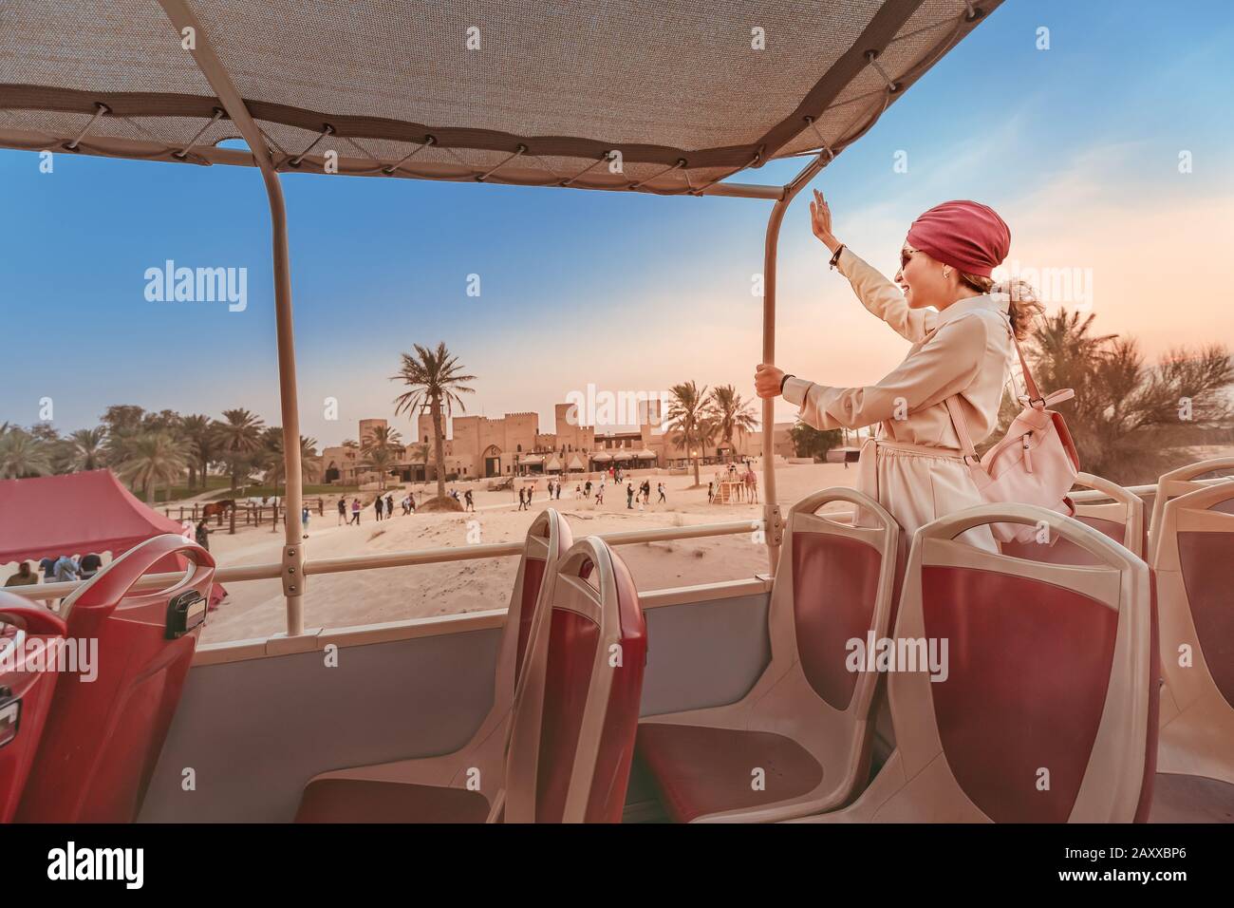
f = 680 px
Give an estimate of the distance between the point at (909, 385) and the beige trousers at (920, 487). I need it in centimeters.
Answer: 26 cm.
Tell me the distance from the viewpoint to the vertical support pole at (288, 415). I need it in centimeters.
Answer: 188 cm.
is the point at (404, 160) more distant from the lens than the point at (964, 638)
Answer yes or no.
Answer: Yes.
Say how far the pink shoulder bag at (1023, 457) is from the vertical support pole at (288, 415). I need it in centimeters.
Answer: 195 cm.
